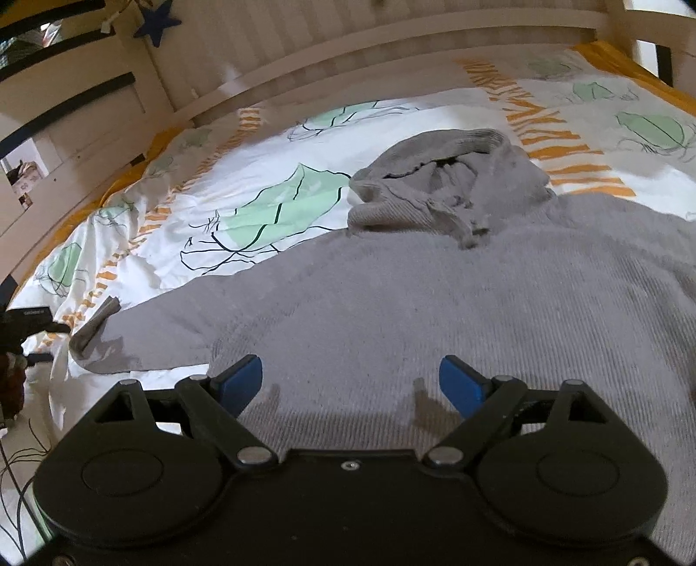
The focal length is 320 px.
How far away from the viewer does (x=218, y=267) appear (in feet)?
1.315

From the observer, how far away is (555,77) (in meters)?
0.594

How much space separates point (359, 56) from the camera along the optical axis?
942 mm

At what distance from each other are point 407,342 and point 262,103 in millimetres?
1197

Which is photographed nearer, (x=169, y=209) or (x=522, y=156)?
(x=522, y=156)

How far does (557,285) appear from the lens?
0.198 m

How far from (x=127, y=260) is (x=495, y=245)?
0.626 m

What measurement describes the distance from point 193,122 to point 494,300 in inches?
57.54

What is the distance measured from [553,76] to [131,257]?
3.573ft

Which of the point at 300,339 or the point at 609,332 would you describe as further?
the point at 300,339

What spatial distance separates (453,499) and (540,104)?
2.223 feet

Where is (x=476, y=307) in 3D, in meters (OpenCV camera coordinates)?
(0.085, 0.014, 0.212)

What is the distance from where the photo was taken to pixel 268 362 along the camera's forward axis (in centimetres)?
23.4

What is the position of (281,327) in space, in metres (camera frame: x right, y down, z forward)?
(-0.058, 0.034, 0.259)

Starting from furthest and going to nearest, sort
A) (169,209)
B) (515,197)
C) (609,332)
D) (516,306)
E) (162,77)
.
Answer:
(162,77) → (169,209) → (515,197) → (516,306) → (609,332)

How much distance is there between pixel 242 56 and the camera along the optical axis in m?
0.992

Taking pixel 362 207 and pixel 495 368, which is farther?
pixel 362 207

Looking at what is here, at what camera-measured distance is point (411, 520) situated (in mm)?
41

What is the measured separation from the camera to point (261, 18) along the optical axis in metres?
0.874

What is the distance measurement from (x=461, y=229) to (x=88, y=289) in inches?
28.92

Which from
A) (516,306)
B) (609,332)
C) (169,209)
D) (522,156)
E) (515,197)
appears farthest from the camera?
(169,209)

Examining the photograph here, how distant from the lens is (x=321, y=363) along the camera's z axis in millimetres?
220

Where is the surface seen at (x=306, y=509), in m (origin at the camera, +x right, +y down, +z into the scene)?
(-0.008, 0.036, 0.044)
